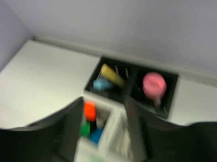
Q: What is the distance between the camera and the organizer located at (130, 79)?
A: 296 millimeters
Q: Estimate depth: pixel (46, 121).
A: 81 millimeters
Q: Out of pixel (112, 121) and pixel (103, 123), which one is the farther away?
A: pixel (103, 123)
Q: How much distance separates the camera from pixel (69, 140)?
A: 94 millimeters
Q: depth from camera for pixel (131, 100)
A: 127 millimeters
Q: How much more remote from the camera is pixel (6, 126) than pixel (139, 87)?
A: 146 millimeters
Q: I'm wondering how far pixel (112, 121) is from the organizer located at (130, 79).
A: 99 millimeters
